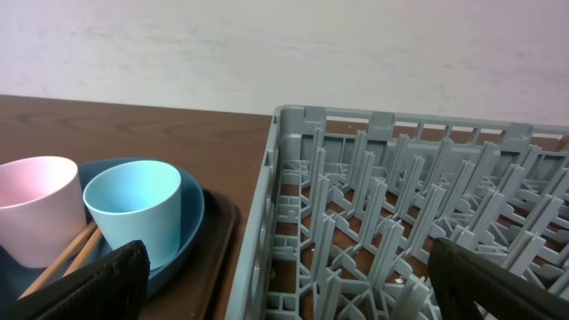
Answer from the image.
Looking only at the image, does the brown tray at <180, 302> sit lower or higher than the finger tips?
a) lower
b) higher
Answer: a
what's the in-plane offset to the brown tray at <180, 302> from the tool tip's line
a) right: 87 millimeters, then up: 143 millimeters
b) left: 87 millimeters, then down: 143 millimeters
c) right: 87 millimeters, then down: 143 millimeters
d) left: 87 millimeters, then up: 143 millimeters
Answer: b
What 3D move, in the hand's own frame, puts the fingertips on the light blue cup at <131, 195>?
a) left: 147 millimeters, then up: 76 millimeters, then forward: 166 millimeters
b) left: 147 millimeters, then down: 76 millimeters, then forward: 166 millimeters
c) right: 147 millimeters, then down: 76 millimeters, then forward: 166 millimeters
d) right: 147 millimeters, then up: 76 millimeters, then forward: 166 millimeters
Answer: b
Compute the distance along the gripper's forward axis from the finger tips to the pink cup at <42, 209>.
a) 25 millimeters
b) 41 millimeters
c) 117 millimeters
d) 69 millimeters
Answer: c
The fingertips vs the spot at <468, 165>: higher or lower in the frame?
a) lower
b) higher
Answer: a
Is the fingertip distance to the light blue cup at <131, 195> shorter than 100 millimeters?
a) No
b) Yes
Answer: a
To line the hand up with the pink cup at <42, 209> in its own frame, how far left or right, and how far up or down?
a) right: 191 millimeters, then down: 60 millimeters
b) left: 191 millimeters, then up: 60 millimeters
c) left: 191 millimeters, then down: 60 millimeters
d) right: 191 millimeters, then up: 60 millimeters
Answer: c
